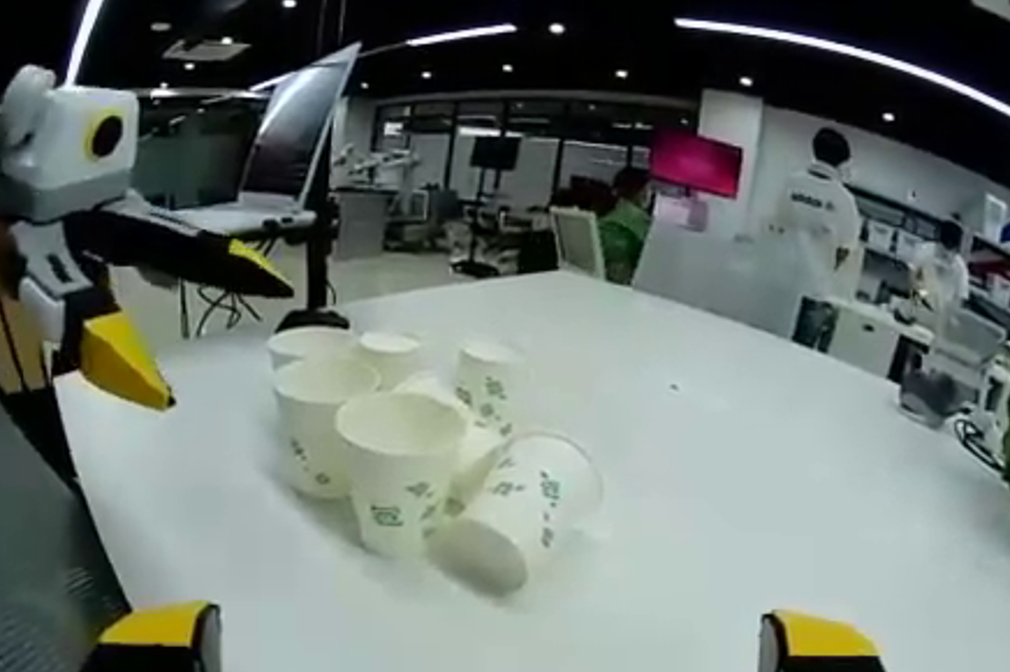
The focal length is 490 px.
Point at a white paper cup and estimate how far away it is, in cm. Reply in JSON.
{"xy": [332, 376], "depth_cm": 33.8}
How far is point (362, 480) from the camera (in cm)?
25.8
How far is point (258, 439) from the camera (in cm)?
38.3
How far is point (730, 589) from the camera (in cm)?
27.8
